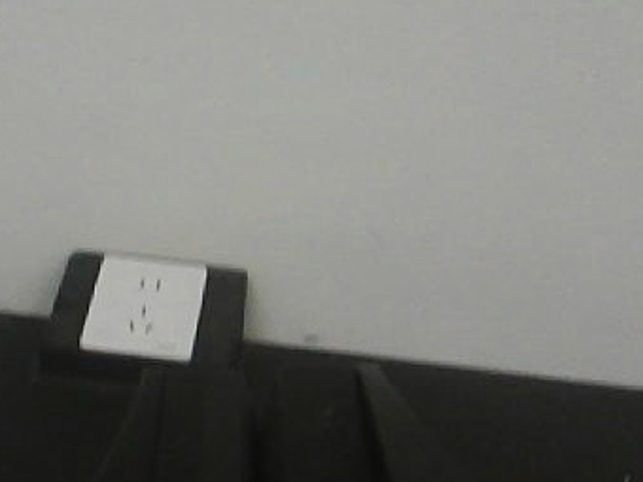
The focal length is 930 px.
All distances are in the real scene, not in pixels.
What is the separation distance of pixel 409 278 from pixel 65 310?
278mm

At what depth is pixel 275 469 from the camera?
3.88 inches

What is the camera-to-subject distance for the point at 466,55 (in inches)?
27.85

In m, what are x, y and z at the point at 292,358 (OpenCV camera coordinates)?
(-0.025, 0.098, 0.784)

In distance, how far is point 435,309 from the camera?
2.576 feet

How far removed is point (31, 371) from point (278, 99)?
284 millimetres

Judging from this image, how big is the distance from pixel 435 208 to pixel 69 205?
299mm

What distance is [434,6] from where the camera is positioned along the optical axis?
2.281ft

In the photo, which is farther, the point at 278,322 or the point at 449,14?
the point at 278,322

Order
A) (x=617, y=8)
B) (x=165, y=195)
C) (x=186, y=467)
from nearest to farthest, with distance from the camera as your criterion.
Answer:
(x=186, y=467) → (x=617, y=8) → (x=165, y=195)

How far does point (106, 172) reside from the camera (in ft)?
2.457

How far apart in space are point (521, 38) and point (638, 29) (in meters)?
0.083

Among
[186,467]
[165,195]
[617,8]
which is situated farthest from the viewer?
[165,195]

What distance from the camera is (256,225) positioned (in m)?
0.763

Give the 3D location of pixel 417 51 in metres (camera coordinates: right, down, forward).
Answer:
(0.072, -0.143, 0.708)

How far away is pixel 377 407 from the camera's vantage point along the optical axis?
108 millimetres

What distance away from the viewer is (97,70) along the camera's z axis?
719mm

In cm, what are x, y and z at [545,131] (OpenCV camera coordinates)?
(17.0, -8.4, 72.7)

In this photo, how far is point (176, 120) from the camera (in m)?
0.731

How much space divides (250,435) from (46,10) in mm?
666

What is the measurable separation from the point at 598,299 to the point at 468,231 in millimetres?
120

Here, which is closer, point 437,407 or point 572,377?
point 437,407

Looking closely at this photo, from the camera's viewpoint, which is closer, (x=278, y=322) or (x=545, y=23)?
(x=545, y=23)
